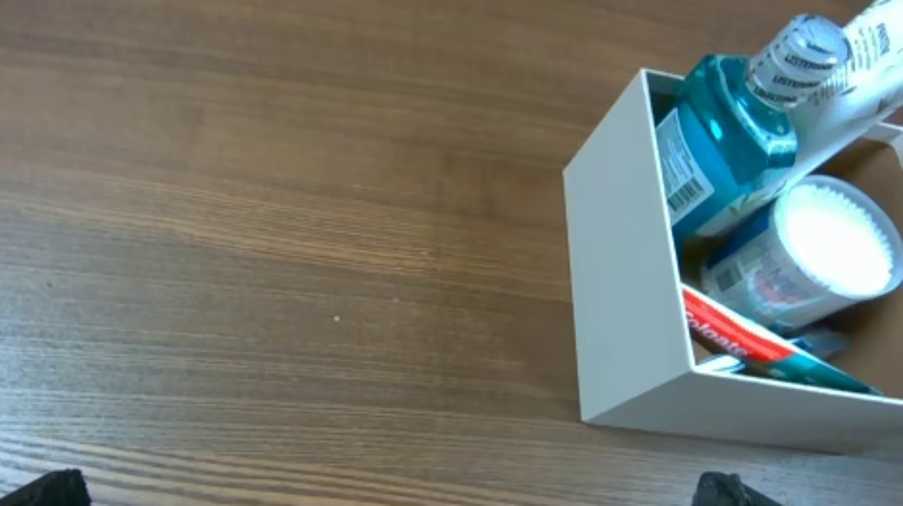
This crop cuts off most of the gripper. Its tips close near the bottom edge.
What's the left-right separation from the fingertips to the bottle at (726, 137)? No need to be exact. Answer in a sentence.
The lateral offset of the bottle at (726, 137) from the gripper fingertips is 17 cm right.
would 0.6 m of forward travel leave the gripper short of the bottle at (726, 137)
no
